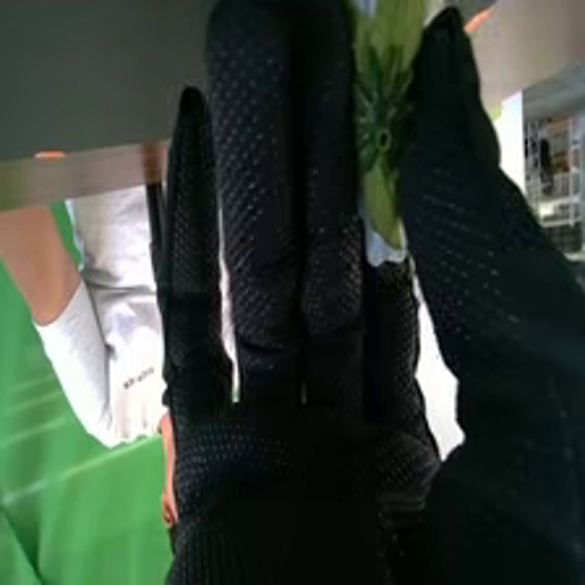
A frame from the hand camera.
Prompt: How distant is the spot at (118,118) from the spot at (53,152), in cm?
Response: 7.1 centimeters

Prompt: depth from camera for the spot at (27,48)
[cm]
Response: 12.7 centimeters

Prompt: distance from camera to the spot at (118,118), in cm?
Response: 19.1 centimeters

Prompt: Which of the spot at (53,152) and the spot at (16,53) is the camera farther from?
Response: The spot at (53,152)

